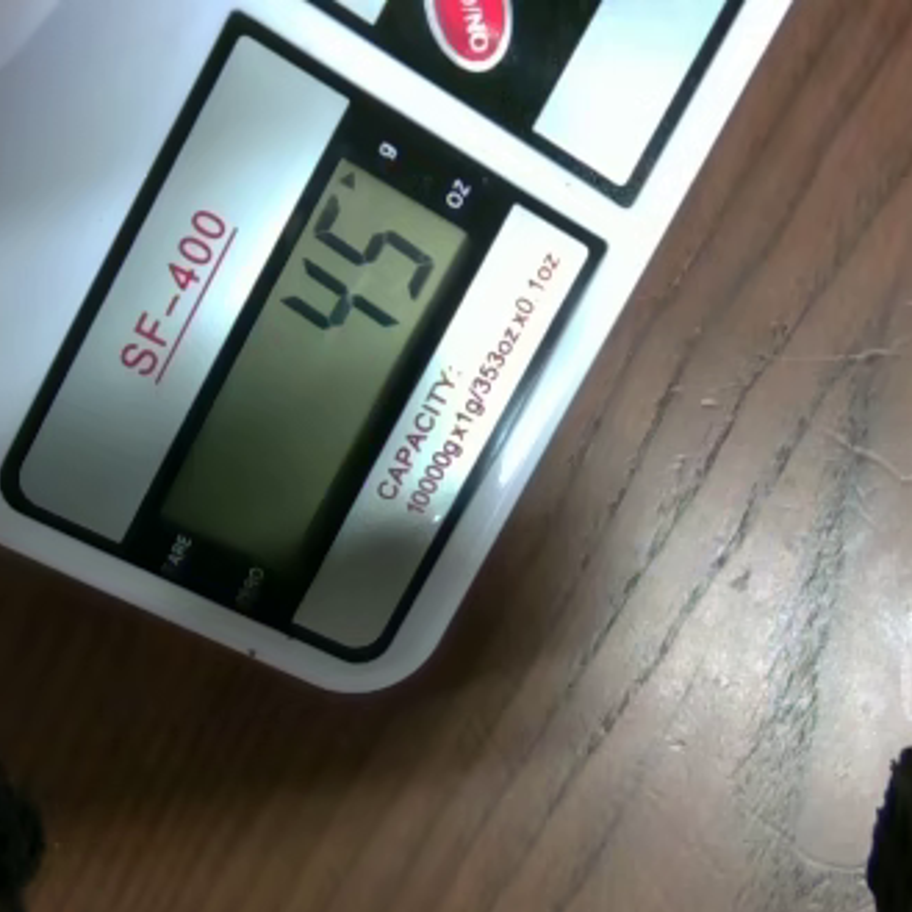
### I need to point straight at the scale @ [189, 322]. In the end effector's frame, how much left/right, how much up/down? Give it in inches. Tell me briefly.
The gripper should go 1.4 inches left and 1.6 inches up.

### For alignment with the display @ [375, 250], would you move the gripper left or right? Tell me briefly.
Going by the photo, left.

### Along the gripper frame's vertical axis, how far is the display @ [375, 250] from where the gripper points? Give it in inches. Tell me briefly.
You'd move 1.9 inches up.

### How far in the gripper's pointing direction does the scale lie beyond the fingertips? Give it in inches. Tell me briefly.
Around 1.7 inches forward.

